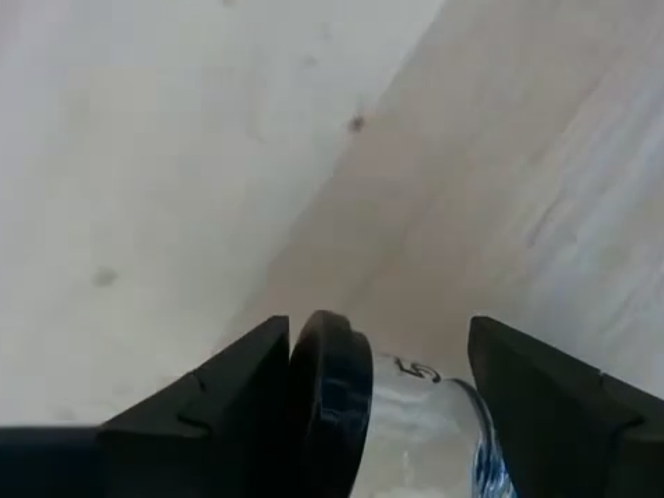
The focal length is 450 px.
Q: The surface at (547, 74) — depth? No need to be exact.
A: around 5 in
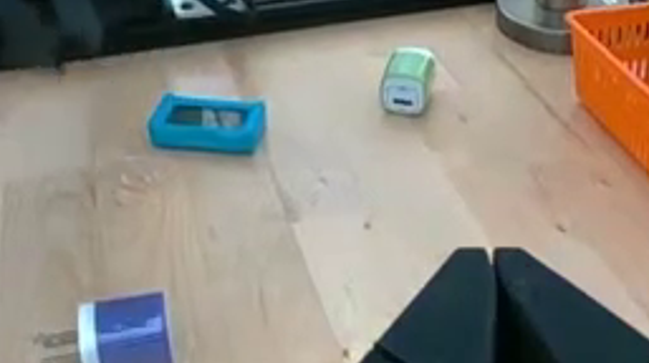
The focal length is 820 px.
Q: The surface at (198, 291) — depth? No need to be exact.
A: around 16 in
